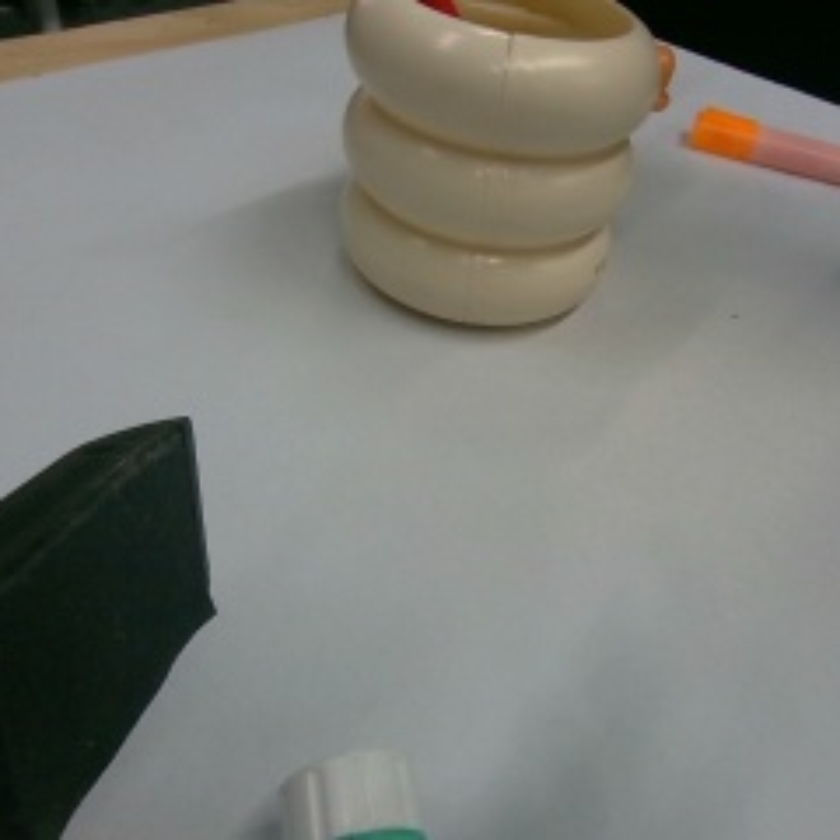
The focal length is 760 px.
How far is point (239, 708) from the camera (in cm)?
16.2
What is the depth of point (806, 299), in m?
0.334
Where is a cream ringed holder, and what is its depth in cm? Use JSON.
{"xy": [498, 166], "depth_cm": 23.3}
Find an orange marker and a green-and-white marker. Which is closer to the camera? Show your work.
Orange marker: at (789, 148), depth ≈ 43.2 cm
Green-and-white marker: at (355, 799), depth ≈ 13.0 cm
Compare the depths: 13.0 < 43.2
Closer: green-and-white marker
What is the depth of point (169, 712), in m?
0.159
